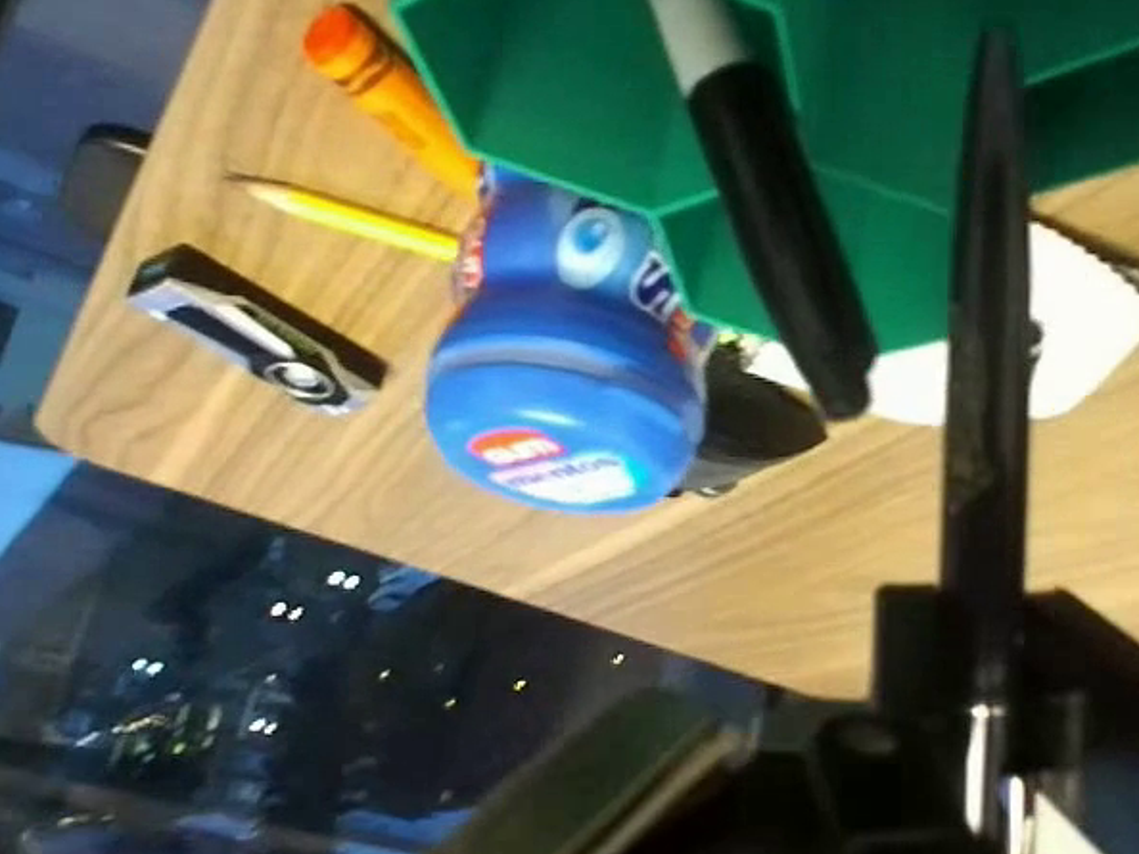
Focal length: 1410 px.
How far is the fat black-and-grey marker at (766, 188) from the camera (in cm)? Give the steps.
True size ~ 1.3 cm
Opposite edges: (722, 205), (810, 172)
Apparent size = sqrt((810 - 722)**2 + (205 - 172)**2) = 94 px
Distance from the camera = focal length * true size / apparent size = 1410 * 1.3 / 94 = 19.5 cm
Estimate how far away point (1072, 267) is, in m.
0.349
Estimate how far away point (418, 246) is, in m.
0.395
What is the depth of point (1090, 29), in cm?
19.9
